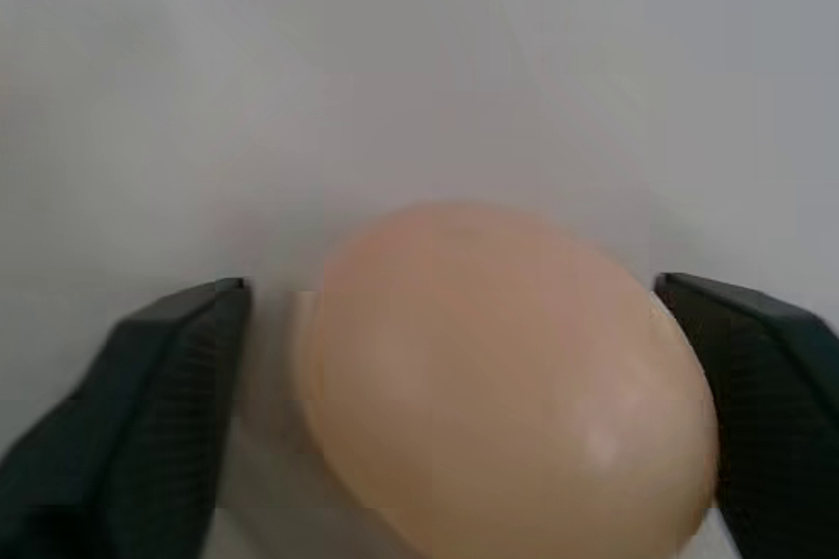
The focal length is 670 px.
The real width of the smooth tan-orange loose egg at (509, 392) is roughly 5.0 cm.
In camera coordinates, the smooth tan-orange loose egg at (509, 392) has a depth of 6.6 cm.
